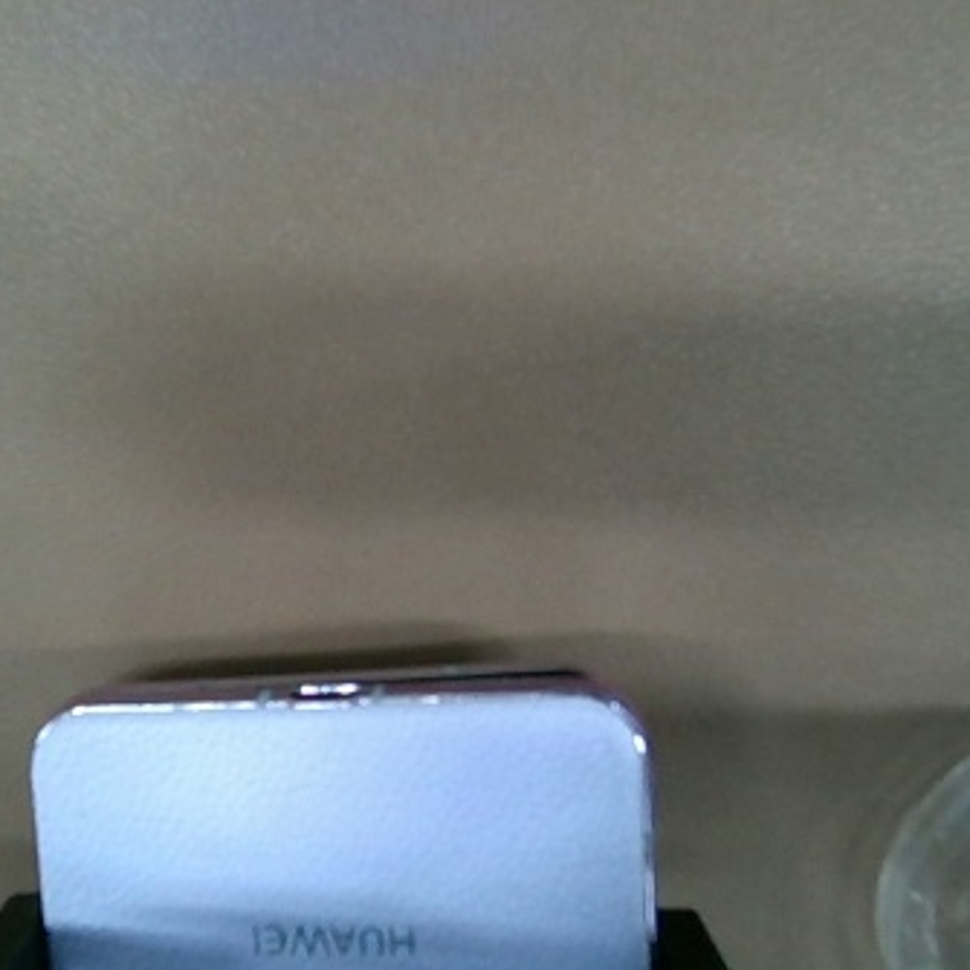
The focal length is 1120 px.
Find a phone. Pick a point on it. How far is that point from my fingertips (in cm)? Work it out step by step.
Where the fingertips would meet: pixel (367, 942), depth ~ 16.4 cm
Phone: pixel (348, 907), depth ~ 13.0 cm
Forward = object depth - fingertip depth = 13.0 - 16.4 = -3.4 cm
Right of the fingertips ~ 0.0 cm
Down from the fingertips ~ -1.6 cm
Straight-line distance = sqrt(forward**2 + right**2 + down**2) = sqrt((-3.4)**2 + 0.0**2 + (-1.6)**2) = 3.8 cm
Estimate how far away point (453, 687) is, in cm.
13.2
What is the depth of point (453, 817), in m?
0.13
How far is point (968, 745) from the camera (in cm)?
17.0
